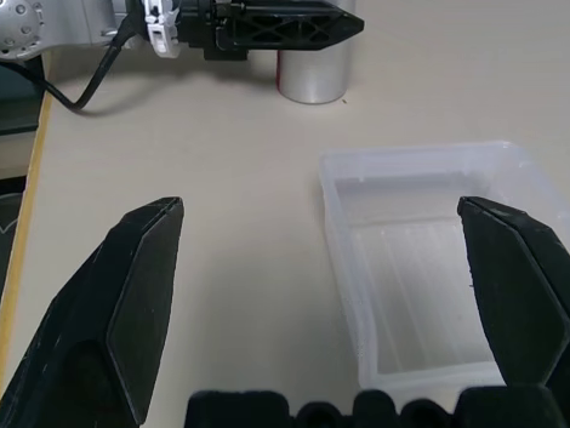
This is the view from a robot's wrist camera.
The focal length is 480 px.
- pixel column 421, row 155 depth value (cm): 24.7
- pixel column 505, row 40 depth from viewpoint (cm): 40.7
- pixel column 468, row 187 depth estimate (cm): 25.1
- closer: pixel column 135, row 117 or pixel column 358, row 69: pixel column 135, row 117
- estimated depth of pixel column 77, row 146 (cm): 27.6
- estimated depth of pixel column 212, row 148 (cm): 28.1
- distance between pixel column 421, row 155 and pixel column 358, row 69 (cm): 14.0
